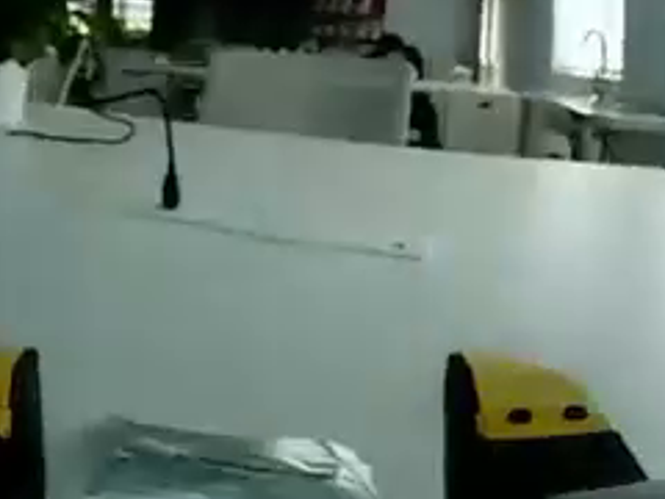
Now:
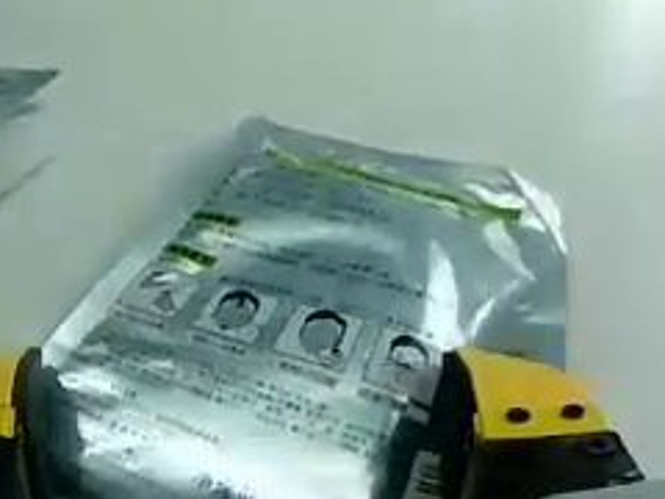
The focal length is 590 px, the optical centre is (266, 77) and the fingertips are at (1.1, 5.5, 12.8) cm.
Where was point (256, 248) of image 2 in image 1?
out of view
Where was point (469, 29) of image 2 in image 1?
[383, 306]
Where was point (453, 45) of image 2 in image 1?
[356, 328]
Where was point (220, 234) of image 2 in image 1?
out of view
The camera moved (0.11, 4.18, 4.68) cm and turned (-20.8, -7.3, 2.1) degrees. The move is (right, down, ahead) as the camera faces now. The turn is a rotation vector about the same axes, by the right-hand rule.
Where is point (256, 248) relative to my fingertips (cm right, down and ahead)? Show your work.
In image 1: out of view, so can't triangulate
Estimated depth ≈ 16.0 cm
Right of the camera ≈ -0.3 cm
Down from the camera ≈ 4.8 cm
Offset = (right, down, depth) − fingertips = (-0.3, 4.8, 16.0) − (1.1, 5.5, 12.8) = (-1.4, -0.7, 3.2) cm
Is that point where the fingertips would close? no
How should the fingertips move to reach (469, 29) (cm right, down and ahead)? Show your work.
In image 1: (383, 306)
Lens distortion: too large to triangulate
Estimated depth ≈ 33.8 cm
Right of the camera ≈ 12.1 cm
Down from the camera ≈ -2.9 cm
Offset = (right, down, depth) − fingertips = (12.1, -2.9, 33.8) − (1.1, 5.5, 12.8) = (11.0, -8.4, 21.0) cm
Is that point where the fingertips would close? no
